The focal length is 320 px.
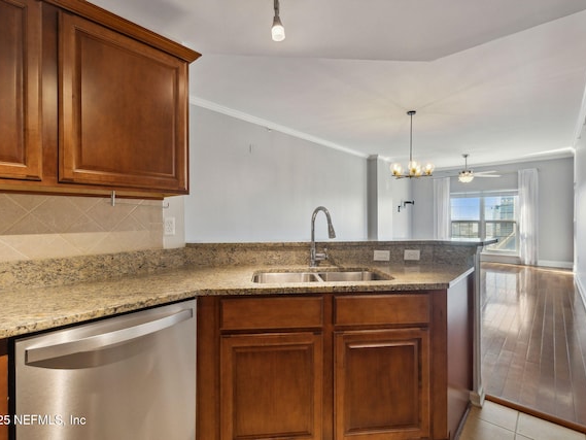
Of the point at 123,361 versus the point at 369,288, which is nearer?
the point at 123,361

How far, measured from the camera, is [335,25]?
1.76m

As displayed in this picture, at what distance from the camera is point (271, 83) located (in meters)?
3.38

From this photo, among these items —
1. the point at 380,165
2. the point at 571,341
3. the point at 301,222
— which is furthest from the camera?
the point at 380,165

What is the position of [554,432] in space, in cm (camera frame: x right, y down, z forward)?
(152, 123, 183)

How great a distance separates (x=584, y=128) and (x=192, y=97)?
17.2ft

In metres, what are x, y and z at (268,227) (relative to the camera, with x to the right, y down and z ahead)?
(-0.36, 0.11, 4.70)

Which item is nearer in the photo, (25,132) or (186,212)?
(25,132)

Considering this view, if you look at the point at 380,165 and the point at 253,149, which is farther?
the point at 380,165

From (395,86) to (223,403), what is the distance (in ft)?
10.8

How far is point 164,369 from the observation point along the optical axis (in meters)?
1.41

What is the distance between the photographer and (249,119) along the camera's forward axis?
14.4ft

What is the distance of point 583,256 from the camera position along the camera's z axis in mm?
4487

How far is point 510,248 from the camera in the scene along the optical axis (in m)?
7.96

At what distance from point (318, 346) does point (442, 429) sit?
0.77m

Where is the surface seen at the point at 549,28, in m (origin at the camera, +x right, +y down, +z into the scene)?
(1.92, -1.43, 2.36)

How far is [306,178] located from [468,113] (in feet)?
8.33

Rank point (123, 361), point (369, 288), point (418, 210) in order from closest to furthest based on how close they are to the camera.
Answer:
point (123, 361) < point (369, 288) < point (418, 210)

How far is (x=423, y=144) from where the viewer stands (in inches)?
241

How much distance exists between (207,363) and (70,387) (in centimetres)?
55

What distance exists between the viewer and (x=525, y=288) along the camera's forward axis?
5265mm

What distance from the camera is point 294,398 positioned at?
1.58 m

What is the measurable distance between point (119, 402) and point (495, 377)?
2563mm
